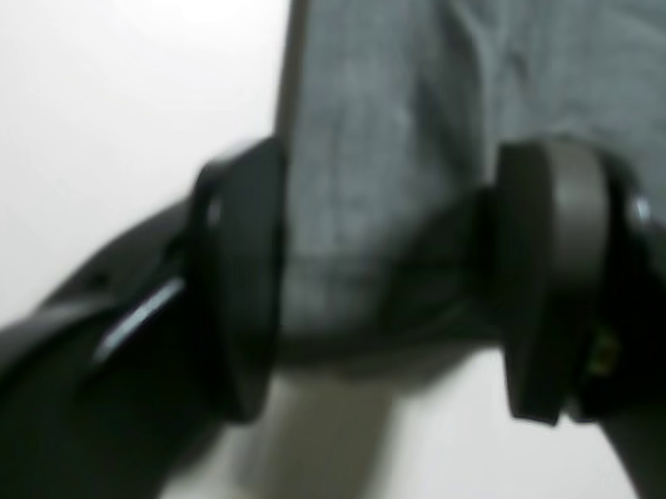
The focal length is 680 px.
| nearer the camera, the spot at (109, 103) or the spot at (421, 472) | the spot at (109, 103) |
| the spot at (435, 472) observed depth | 0.14 m |
| sensor-to-spot at (254, 495) distance | 0.12 m |
